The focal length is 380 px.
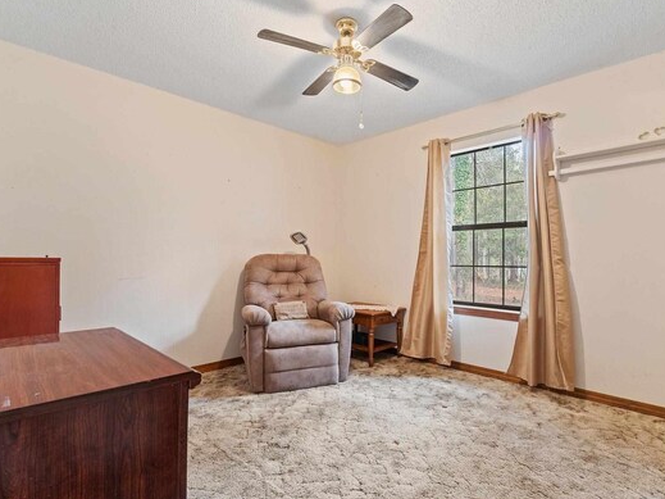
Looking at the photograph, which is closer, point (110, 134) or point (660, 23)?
point (660, 23)

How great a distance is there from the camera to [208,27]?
2.37 metres

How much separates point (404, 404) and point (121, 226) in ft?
8.41

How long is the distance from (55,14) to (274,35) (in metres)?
1.39

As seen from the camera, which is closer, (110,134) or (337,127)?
(110,134)

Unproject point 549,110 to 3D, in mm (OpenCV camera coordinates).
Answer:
(1738, -1107, 2958)

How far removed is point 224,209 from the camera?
3.68 meters

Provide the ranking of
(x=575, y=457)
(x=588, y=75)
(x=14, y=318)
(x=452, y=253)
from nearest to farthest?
1. (x=575, y=457)
2. (x=14, y=318)
3. (x=588, y=75)
4. (x=452, y=253)

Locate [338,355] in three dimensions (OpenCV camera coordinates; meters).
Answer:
(0.06, 0.91, 3.20)

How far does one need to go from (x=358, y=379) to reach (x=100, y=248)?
230 cm

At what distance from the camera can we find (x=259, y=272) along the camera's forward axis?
3.61 m

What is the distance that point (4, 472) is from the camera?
0.66 meters

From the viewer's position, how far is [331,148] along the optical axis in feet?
15.2

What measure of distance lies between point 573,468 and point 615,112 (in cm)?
240

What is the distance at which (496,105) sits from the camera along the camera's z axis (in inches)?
130

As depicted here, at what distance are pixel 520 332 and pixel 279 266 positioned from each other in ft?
7.36

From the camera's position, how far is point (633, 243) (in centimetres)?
254

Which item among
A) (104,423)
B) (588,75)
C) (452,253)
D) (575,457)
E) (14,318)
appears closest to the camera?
(104,423)

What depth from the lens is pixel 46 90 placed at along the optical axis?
2.80 m

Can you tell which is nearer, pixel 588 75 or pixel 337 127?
pixel 588 75

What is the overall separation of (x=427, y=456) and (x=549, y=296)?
5.36ft

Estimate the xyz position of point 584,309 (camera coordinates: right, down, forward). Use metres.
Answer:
(1.91, 0.46, 2.75)

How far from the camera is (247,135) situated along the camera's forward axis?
386cm
